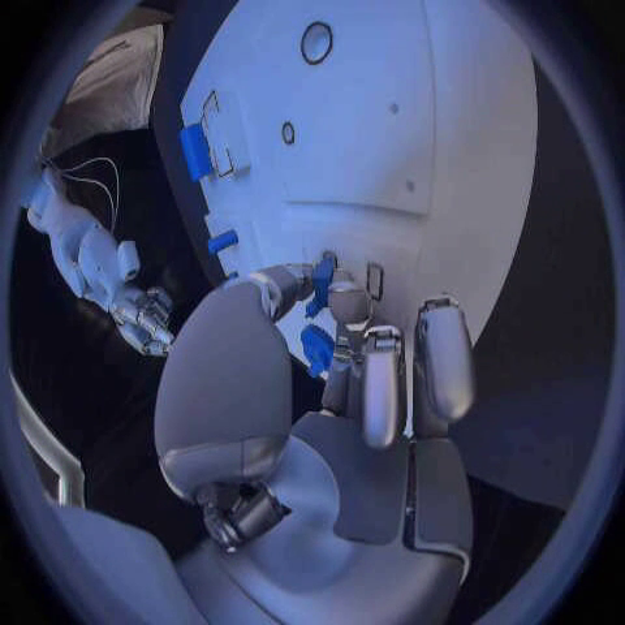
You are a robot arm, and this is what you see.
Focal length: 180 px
Question: Say how far the surface at x=358, y=224 is from the surface at x=363, y=270. In cm, please. Leave out the unit.
Answer: 2.4

Question: Identify the one closer to the camera: the surface at x=271, y=162 or the surface at x=432, y=176.
Answer: surface at x=432, y=176

Question: Could you check if the surface at x=358, y=224 is closer to the camera than 20cm? Yes or no?
Answer: Yes

Question: Is it the surface at x=363, y=270 or the surface at x=296, y=323 that's farther from the camera?
Answer: surface at x=296, y=323

Question: the depth at the surface at x=421, y=300 (cm)? Leave out the unit.
Answer: 9.7

Question: How much distance separates the camera from the surface at x=402, y=175 (cm)? Leave out the unit.
Answer: 6.8

